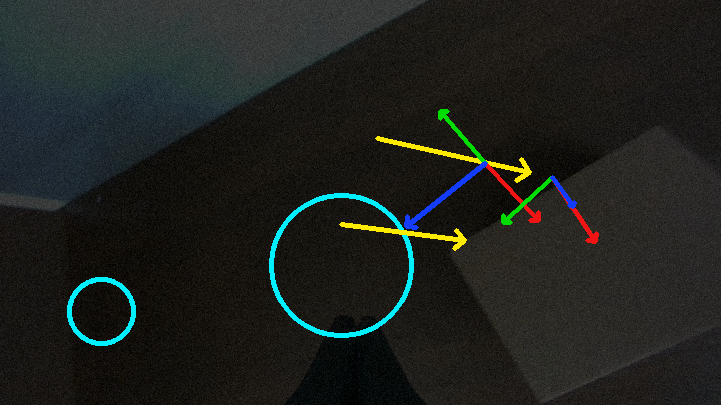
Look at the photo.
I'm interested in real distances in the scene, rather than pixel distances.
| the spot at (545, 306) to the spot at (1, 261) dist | 32.8 in |
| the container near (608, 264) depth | 10.8 in |
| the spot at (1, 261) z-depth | 24.5 in |
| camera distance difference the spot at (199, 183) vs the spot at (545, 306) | 12.6 in |
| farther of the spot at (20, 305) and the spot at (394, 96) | The spot at (20, 305) |
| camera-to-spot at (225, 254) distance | 22.0 in |
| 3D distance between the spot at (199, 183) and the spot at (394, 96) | 13.7 in |
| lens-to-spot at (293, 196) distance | 20.9 in |
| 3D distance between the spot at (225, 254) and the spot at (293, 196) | 5.7 in |
